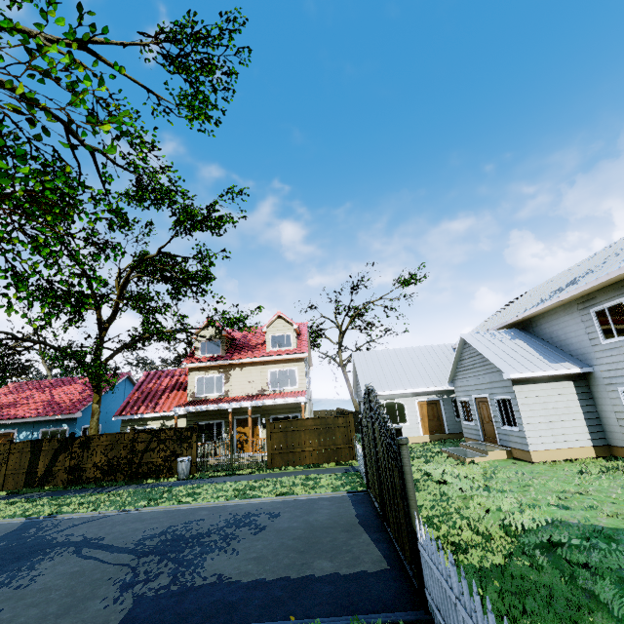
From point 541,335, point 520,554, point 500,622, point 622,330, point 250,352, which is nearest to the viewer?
point 500,622

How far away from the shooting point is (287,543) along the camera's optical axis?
24.3 ft

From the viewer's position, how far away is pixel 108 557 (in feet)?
24.7

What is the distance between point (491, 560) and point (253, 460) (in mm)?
14408

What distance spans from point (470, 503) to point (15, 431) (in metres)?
28.1

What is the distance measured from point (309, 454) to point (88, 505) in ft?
31.0

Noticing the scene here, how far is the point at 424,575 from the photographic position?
4.61m

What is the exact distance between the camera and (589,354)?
41.2 ft

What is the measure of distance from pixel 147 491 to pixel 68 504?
2895mm

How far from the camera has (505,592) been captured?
5008 millimetres

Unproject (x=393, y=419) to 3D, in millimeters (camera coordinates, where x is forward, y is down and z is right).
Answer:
(20422, 7052, 5329)

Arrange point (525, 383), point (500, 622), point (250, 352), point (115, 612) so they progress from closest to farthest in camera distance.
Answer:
point (500, 622)
point (115, 612)
point (525, 383)
point (250, 352)

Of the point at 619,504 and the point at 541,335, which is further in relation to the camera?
the point at 541,335

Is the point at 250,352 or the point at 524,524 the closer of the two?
the point at 524,524

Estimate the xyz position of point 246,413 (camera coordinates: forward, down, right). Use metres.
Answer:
(20.50, 6.69, -4.32)

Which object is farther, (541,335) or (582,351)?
(541,335)

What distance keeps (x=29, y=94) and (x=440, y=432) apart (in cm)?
2286

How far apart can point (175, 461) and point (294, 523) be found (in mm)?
10174

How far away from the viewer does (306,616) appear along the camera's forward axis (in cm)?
482

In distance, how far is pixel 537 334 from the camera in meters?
15.4

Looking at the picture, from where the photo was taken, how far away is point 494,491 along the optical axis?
8.91m

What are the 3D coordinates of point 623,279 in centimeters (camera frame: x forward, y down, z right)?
(1090, -114, 1088)

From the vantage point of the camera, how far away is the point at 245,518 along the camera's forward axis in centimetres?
947
